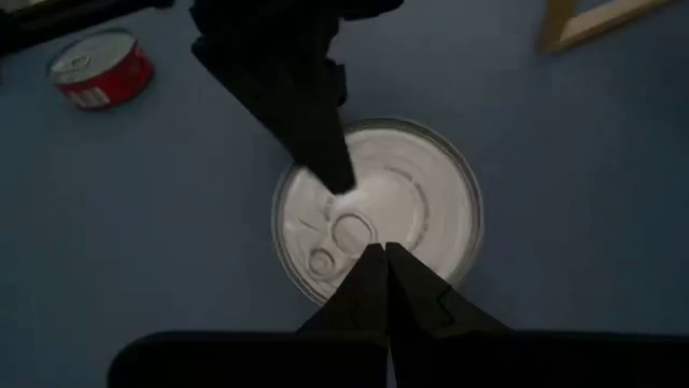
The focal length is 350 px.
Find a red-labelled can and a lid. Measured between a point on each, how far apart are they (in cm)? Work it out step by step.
Red-labelled can: pixel (102, 67), depth ≈ 30.8 cm
Lid: pixel (371, 178), depth ≈ 14.3 cm
Offset in the image plane ≈ 25.1 cm
Depth offset = 30.8 − 14.3 = 16.5 cm
Straight-line distance = √(offset in the image plane² + depth offset²) = √(25.1² + 16.5²) = 30.0 cm
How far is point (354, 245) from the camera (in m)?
0.131
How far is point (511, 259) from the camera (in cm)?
19.7
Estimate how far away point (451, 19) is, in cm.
32.7
